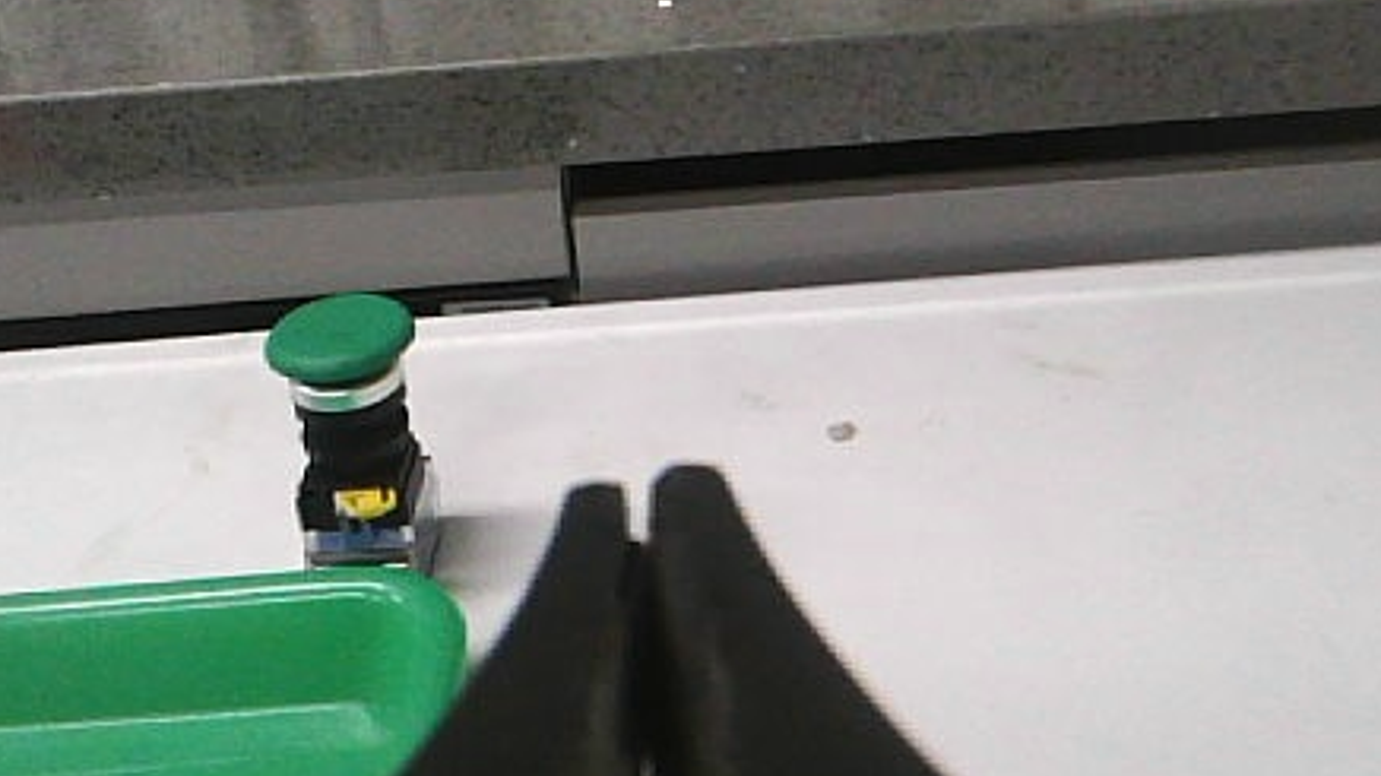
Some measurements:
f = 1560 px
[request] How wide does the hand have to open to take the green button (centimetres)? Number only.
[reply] 3.6
